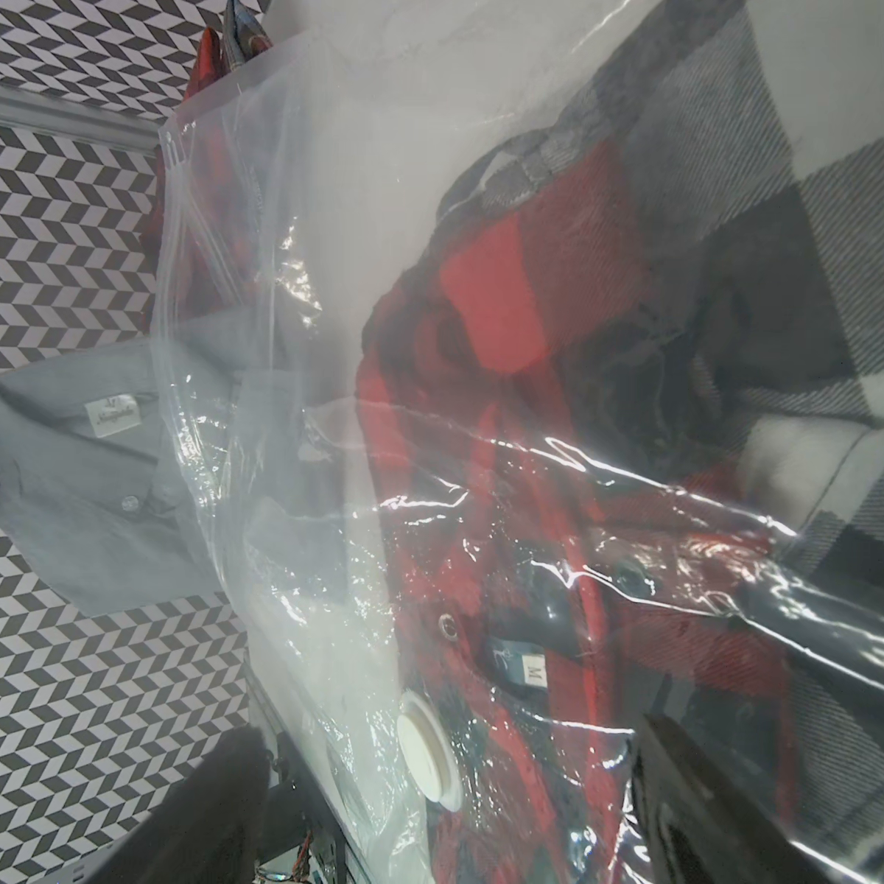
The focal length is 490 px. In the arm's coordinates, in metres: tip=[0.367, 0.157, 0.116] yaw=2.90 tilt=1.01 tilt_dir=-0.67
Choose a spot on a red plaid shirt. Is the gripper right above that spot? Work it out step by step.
Red plaid shirt: pixel (585, 560)
Where the gripper would land: (647, 631)
Offset right in the image ≈ -0.017 m
Offset up in the image ≈ 0.015 m
Image right, in the arm's axes = (cos(yaw), sin(yaw)) = (cos(2.90), sin(2.90)) = (-0.971, 0.239)
Image up, in the arm's axes = (-sin(yaw), cos(yaw)) = (-0.239, -0.971)
Move = offset right × image right + offset up × image up = -0.017 × (-0.971, 0.239) + 0.015 × (-0.239, -0.971) = (0.013, -0.019) m
Goal = tip + move = (0.367, 0.157) + (0.013, -0.019) = (0.380, 0.138) m
Length of the move = √(0.013² + (-0.019)²) = 0.023 m
Lined up (within 0.02 m)? 0.023 ≥ 0.02, so no
